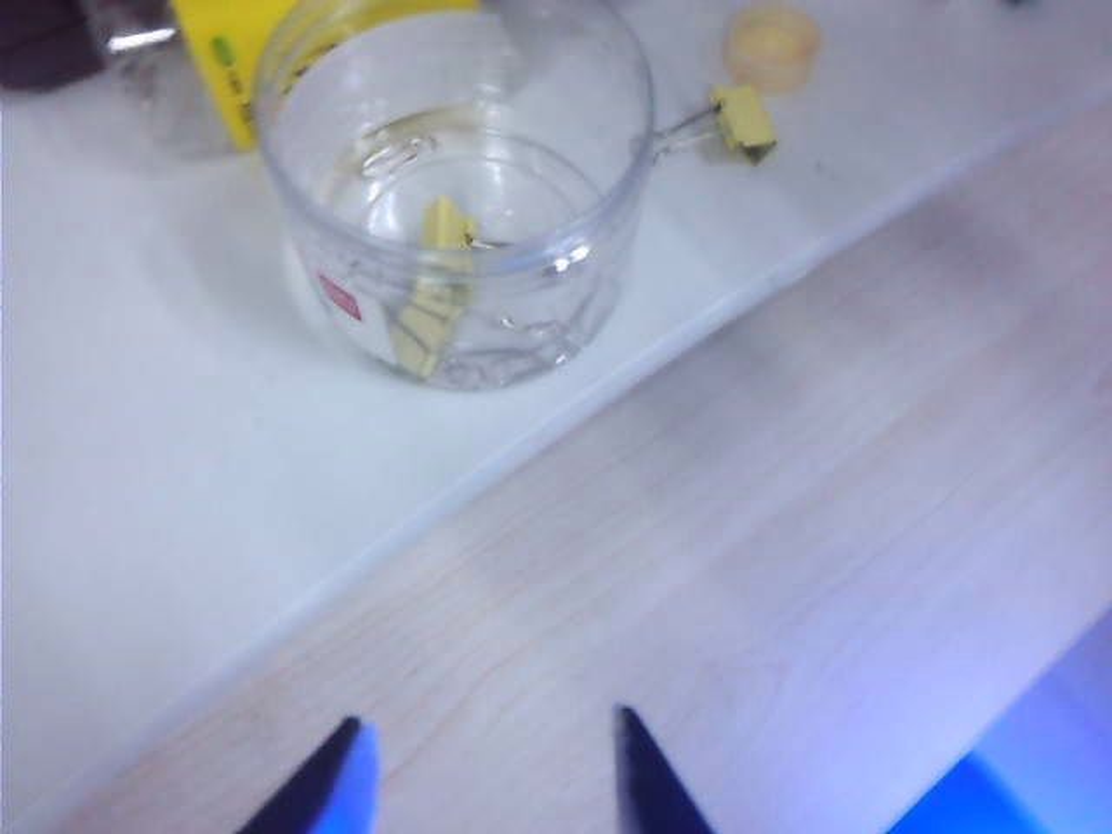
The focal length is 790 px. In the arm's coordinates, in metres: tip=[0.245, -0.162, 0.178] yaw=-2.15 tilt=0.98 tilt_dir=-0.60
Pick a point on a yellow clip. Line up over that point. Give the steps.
Yellow clip: pixel (747, 129)
Going straight down, the gripper lands at: (519, 791)
Offset right in the image: about 0.067 m
Offset up in the image: about 0.198 m
Image right, in the arm's axes = (cos(yaw), sin(yaw)) = (cos(-2.15), sin(-2.15)) = (-0.547, -0.837)
Image up, in the arm's axes = (-sin(yaw), cos(yaw)) = (0.837, -0.547)
Move = offset right * image right + offset up * image up = 0.067 * (-0.547, -0.837) + 0.198 * (0.837, -0.547) = (0.129, -0.164) m
Target = tip + move = (0.245, -0.162) + (0.129, -0.164) = (0.374, -0.326) m
Distance to move = sqrt(0.129^2 + (-0.164)^2) = 0.209 m
Already lined up (within 0.02 m)? 0.209 >= 0.02, so no
